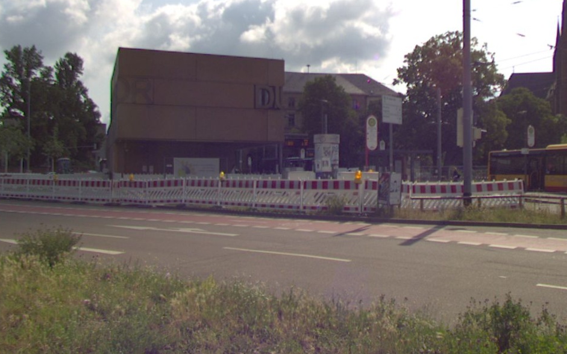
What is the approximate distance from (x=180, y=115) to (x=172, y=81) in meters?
1.87

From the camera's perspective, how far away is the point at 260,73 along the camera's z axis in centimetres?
3419

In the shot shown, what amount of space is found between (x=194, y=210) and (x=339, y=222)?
293 inches

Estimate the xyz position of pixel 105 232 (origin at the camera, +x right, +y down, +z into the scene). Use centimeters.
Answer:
(-437, 131, 1529)

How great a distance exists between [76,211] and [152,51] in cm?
1129

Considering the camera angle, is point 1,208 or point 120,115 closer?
point 1,208

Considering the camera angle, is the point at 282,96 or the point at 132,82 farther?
the point at 282,96

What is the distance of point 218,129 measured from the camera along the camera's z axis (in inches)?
1317

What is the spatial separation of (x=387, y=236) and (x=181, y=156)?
24917 millimetres

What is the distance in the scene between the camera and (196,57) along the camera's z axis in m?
33.1

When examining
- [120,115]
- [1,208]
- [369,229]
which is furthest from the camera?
[120,115]

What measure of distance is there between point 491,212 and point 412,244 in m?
6.59

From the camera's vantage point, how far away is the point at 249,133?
34.0 metres

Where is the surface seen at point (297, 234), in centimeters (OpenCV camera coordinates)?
(34, 127, 1375)

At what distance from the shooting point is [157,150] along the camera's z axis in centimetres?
3598

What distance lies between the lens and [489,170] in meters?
39.8

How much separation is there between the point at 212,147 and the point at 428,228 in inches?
947

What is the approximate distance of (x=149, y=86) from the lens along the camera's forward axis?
32.4m

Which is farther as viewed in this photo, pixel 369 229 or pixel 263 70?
pixel 263 70

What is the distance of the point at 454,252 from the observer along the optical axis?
10615mm

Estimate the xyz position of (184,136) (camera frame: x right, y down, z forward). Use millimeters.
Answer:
(-5321, -2119, 32933)

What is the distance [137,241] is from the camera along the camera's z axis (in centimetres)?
1324

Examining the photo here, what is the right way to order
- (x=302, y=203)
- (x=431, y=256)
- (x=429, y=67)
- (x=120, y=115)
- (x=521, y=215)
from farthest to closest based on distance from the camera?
1. (x=429, y=67)
2. (x=120, y=115)
3. (x=302, y=203)
4. (x=521, y=215)
5. (x=431, y=256)
